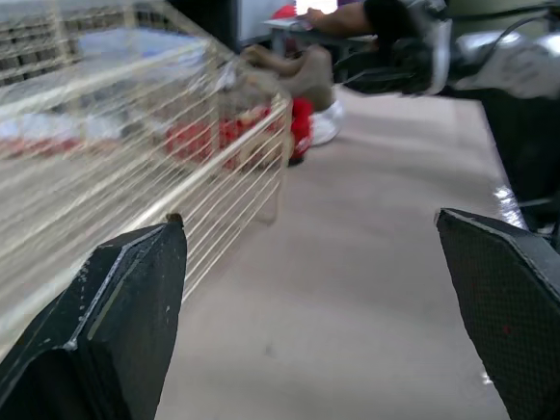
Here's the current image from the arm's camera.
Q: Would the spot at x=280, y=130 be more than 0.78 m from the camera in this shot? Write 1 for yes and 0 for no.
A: 0
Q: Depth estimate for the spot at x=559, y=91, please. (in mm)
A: The depth is 397 mm.
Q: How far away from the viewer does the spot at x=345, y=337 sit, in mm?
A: Approximately 233 mm.
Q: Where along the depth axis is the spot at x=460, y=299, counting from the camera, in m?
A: Approximately 0.092 m.
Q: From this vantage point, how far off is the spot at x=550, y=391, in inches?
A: I'd estimate 2.4 in.
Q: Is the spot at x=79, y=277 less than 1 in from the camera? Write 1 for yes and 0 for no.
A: 0
